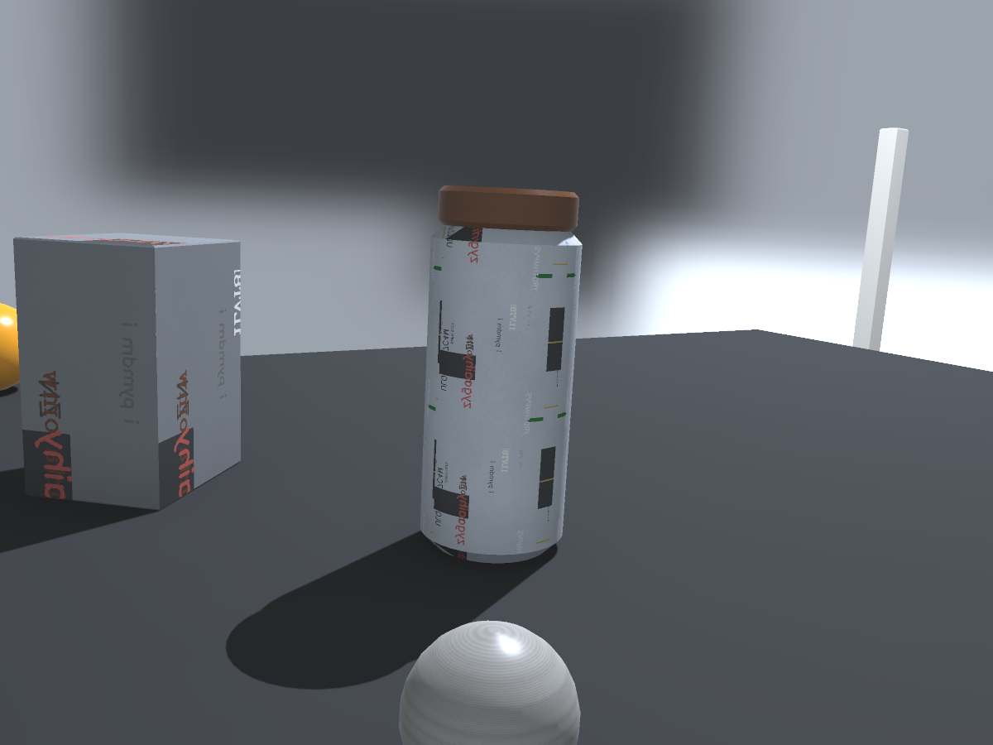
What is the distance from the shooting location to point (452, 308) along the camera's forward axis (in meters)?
0.338

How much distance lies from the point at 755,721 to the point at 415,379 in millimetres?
488

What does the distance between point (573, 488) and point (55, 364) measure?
0.249 meters

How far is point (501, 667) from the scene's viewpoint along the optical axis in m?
0.198

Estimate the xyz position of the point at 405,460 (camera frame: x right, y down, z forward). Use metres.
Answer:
(-0.050, 0.048, 0.489)

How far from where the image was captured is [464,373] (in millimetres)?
339

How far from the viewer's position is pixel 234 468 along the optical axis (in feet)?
1.505

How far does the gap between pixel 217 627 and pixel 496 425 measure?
0.121 m

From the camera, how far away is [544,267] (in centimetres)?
33.1

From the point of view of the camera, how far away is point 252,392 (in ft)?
2.083

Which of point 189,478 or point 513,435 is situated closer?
point 513,435

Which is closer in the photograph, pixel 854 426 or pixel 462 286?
pixel 462 286

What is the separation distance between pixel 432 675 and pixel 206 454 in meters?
0.265

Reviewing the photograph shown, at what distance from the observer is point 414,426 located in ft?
1.849

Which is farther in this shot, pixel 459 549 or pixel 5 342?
pixel 5 342

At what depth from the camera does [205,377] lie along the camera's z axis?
42.5cm

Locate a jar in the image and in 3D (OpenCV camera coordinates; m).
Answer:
(499, 371), at (0.001, 0.000, 0.335)

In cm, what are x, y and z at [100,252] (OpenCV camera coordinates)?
(-16.7, -5.1, 37.7)
